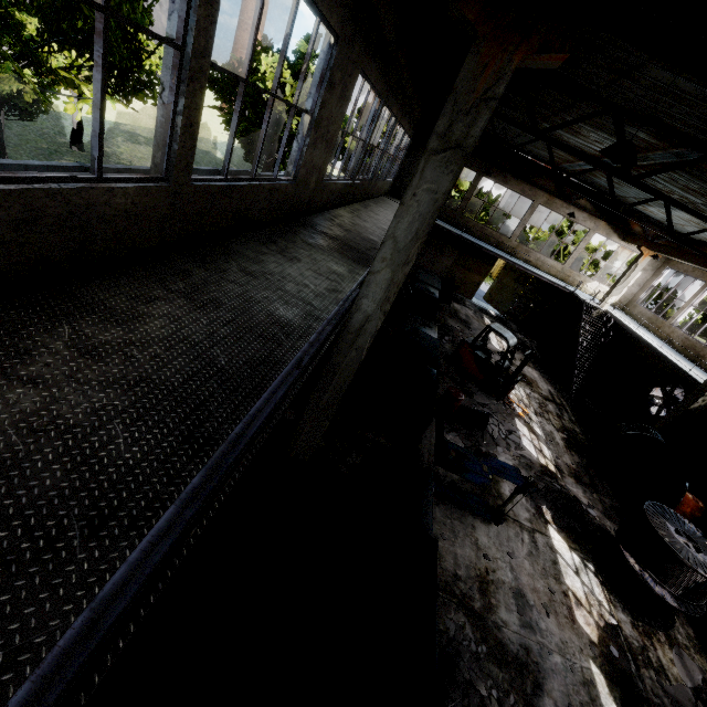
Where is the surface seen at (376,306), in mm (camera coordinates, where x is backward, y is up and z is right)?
(-4723, 627, 303)

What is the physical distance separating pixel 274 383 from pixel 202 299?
90.9 inches

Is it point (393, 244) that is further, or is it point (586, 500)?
point (586, 500)

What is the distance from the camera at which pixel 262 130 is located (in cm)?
576

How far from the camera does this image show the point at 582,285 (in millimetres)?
24422

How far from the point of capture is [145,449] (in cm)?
241

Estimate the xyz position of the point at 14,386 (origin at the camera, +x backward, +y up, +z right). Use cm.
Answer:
(-240, -22, -230)

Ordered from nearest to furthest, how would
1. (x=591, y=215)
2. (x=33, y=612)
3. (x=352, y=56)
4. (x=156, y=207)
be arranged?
(x=33, y=612) < (x=156, y=207) < (x=352, y=56) < (x=591, y=215)

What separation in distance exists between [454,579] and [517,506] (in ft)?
11.9

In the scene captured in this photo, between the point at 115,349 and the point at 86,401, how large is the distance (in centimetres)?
64

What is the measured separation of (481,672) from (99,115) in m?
8.96

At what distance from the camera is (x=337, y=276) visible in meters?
6.77

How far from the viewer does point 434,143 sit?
379 cm

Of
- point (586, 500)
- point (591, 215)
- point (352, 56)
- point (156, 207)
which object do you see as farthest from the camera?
point (591, 215)

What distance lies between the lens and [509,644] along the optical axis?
660 cm

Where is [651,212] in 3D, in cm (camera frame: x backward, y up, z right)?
(-2048, 816, 1725)

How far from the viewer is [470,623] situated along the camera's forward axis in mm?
6613

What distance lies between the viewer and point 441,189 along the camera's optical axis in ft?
13.0

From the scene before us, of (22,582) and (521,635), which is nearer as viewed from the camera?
(22,582)

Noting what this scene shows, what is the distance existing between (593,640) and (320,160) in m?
12.3

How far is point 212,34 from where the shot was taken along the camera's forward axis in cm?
373

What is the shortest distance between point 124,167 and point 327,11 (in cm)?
653

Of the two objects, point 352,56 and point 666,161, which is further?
point 666,161
